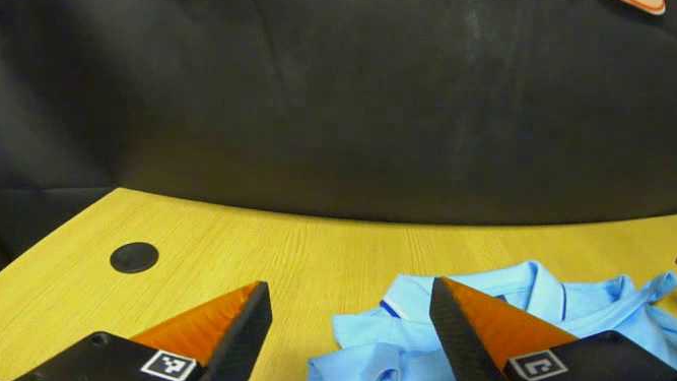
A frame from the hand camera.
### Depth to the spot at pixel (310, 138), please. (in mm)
310

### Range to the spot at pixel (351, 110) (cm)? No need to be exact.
29

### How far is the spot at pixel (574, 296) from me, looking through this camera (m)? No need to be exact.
0.22

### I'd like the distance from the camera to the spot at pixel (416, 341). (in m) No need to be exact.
0.21

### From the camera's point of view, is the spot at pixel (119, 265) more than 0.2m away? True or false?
True.

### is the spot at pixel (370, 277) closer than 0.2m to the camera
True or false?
False.

